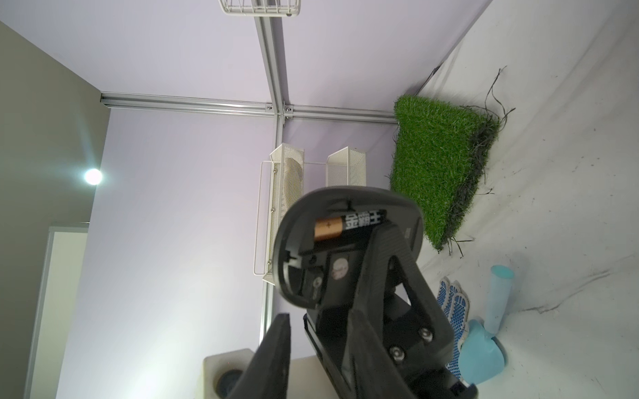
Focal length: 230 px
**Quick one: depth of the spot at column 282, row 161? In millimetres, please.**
572 mm

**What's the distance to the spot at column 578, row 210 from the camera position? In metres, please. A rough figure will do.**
0.25 m

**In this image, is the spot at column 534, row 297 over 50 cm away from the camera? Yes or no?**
no

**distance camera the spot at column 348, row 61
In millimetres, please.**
552 mm

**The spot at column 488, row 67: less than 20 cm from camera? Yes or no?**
no

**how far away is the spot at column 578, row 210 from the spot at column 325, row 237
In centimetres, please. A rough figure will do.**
31 cm

